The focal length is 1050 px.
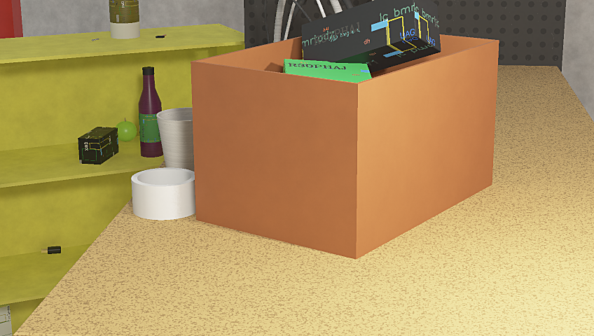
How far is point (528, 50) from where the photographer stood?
2.501 m

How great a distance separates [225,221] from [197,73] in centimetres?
20.1

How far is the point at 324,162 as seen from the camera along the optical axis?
4.223 feet

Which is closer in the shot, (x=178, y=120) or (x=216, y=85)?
(x=216, y=85)

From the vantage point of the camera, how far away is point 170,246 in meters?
1.340

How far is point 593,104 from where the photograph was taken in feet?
15.492

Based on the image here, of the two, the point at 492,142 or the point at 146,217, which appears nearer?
the point at 146,217

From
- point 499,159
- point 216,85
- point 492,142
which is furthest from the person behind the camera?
point 499,159

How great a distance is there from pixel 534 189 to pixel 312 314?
1.839 ft

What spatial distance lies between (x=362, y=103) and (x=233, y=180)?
0.230 m

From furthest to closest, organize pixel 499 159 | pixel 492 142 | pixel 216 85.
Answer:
pixel 499 159
pixel 492 142
pixel 216 85

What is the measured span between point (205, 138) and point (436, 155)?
12.27 inches

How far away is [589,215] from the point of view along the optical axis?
1446 millimetres

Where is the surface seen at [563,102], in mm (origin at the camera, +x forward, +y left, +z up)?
(2126, -539, 132)

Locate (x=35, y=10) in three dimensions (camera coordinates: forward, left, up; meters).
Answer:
(5.652, 1.407, 0.849)

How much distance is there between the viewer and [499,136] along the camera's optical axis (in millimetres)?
1869

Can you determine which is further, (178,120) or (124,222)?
(178,120)

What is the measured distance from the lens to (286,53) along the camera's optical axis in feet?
5.058

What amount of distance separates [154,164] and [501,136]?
42.42 inches

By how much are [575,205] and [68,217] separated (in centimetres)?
177.1

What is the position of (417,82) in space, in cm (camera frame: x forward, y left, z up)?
(134.8, -15.4, 10.9)

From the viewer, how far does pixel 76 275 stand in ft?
4.097

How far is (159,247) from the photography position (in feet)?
4.390
